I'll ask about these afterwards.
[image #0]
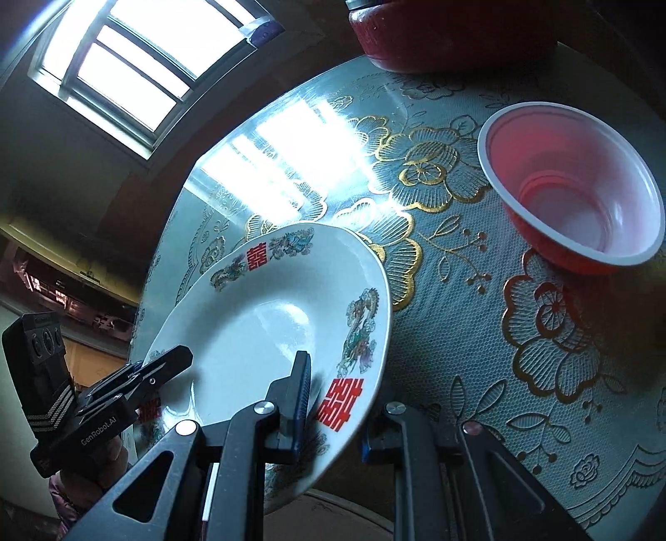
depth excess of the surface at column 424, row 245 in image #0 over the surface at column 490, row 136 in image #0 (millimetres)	62
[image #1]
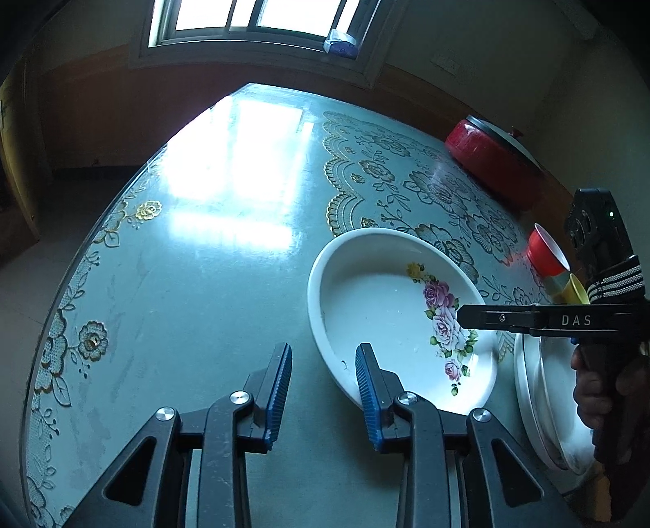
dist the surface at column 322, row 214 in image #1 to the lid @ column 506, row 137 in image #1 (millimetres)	602
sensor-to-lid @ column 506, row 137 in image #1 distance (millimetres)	468
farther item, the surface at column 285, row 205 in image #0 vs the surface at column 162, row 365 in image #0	surface at column 285, row 205 in image #0
